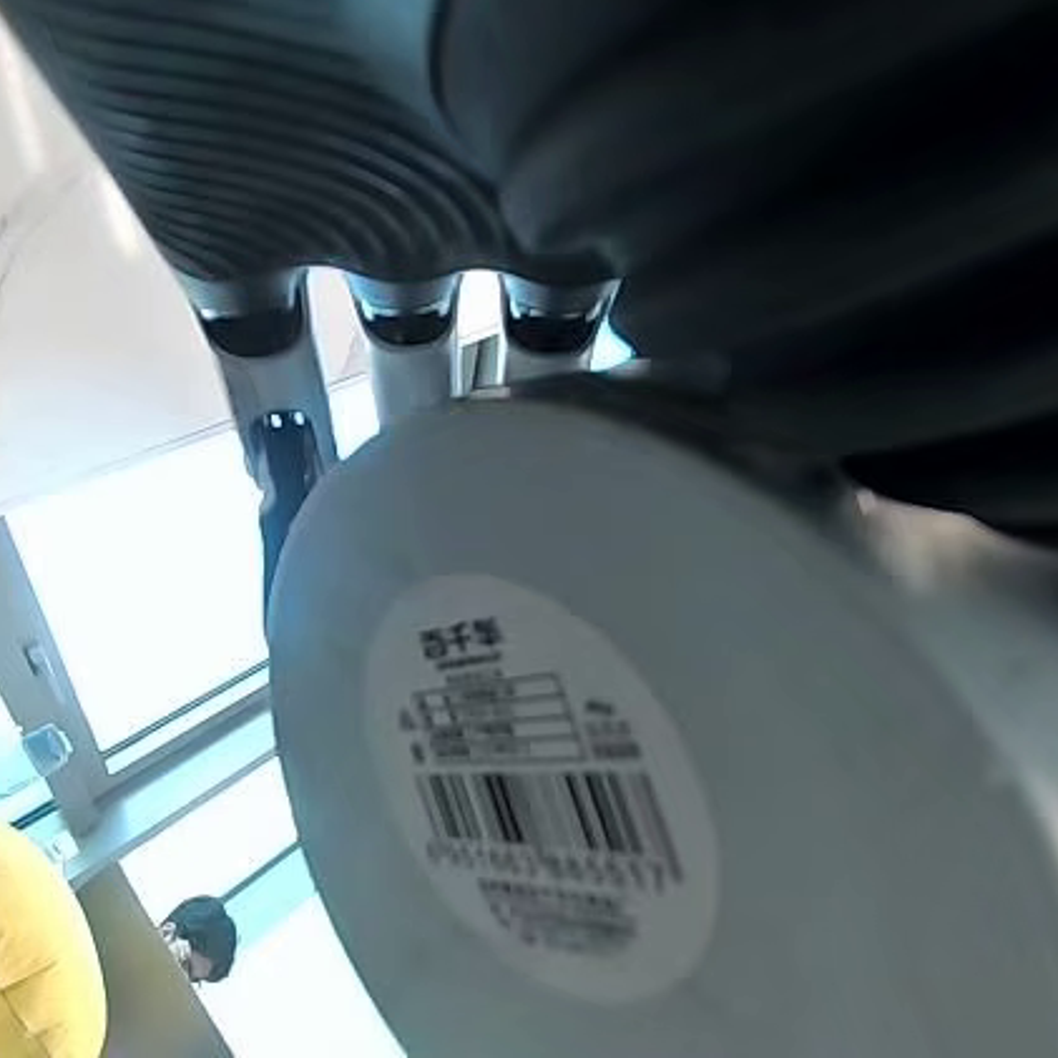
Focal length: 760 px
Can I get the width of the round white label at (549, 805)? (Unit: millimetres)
About 50 mm.
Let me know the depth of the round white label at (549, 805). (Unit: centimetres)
Depth: 8.6 cm.
